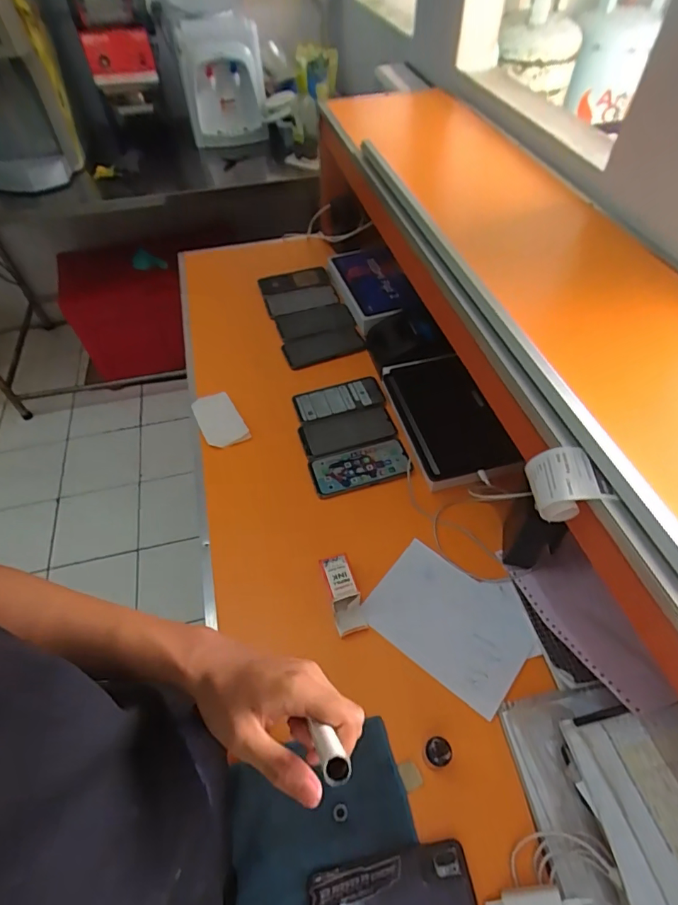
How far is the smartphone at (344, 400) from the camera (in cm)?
90.0
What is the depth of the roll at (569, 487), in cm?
43.5
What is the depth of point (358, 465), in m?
0.79
